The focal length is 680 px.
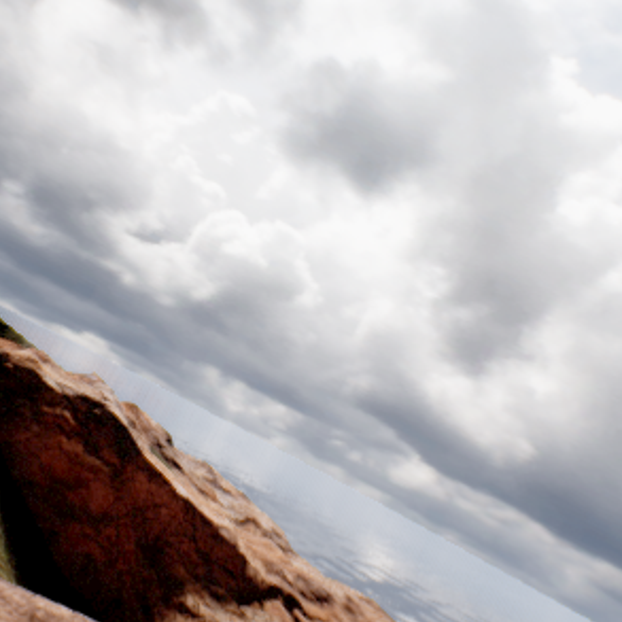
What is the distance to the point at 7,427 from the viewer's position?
131 ft

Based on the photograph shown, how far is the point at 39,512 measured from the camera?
128 feet

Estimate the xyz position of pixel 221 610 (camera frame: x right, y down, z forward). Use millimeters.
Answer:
(-5904, 18476, 43103)

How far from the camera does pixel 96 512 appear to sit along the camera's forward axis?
132 feet

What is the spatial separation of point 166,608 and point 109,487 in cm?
760

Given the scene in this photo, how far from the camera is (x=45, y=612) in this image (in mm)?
27052

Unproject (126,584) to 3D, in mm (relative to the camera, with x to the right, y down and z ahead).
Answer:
(-10769, 15454, 38651)

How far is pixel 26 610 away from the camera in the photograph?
86.8 ft

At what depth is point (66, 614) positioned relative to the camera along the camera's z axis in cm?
2789

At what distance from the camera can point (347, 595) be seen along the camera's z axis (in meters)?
57.5

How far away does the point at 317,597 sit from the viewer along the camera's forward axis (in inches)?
2085

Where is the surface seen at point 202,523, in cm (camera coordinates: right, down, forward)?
(-729, 1350, 4397)

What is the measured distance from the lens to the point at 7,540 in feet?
114
